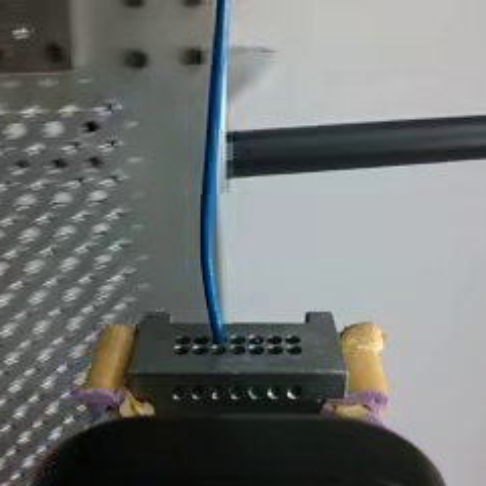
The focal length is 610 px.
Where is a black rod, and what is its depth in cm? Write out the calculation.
Location: (412, 142)
Edges: (441, 118), (444, 161)
Span in pixels = √((444 - 441)² + (161 - 118)²) = 43 px
Physical span ≈ 2.8 cm
Depth = focal length × physical span / span in pixels = 610 × 2.8 / 43 = 39.7 cm
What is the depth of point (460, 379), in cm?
48.3
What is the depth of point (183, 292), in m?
0.387
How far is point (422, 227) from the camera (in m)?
0.425
